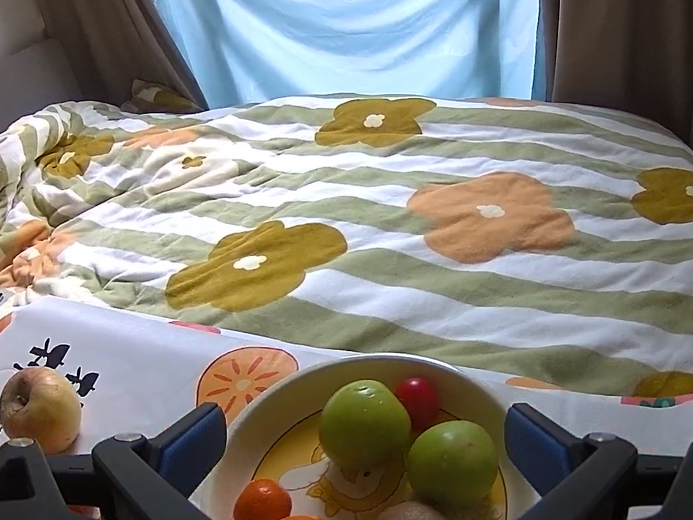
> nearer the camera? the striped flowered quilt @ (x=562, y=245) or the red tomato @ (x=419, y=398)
The red tomato.
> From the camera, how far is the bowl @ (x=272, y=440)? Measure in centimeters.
~32.1 cm.
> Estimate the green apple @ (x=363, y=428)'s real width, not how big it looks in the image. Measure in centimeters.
~5.6 cm.
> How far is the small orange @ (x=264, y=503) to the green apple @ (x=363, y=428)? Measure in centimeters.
~7.3 cm.
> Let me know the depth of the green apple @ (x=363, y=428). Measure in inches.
~11.1 in.
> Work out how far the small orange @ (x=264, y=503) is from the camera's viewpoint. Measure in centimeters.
~26.2 cm.
